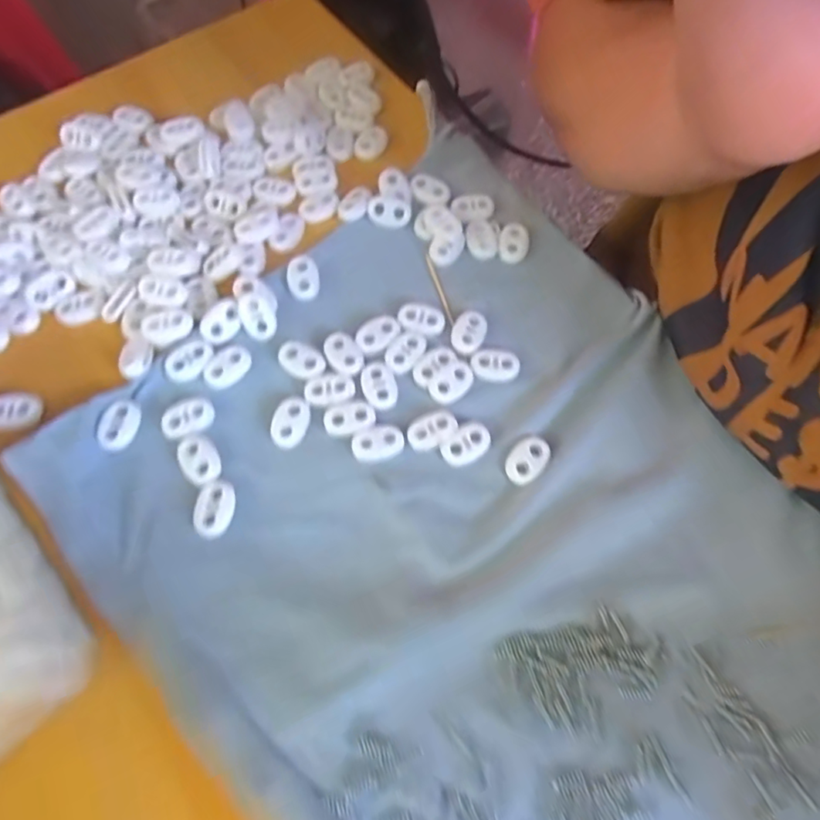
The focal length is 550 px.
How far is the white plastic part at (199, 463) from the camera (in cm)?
23.0
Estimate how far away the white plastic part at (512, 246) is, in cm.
27.6
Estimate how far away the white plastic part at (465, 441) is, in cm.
23.6
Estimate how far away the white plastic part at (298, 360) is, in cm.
24.9
